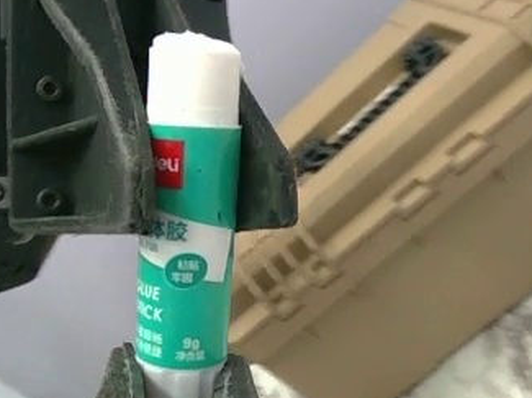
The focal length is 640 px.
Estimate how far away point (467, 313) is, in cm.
55.9
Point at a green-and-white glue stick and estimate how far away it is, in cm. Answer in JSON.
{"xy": [193, 69], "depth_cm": 11.3}
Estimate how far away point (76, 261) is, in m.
0.819
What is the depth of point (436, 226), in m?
0.498
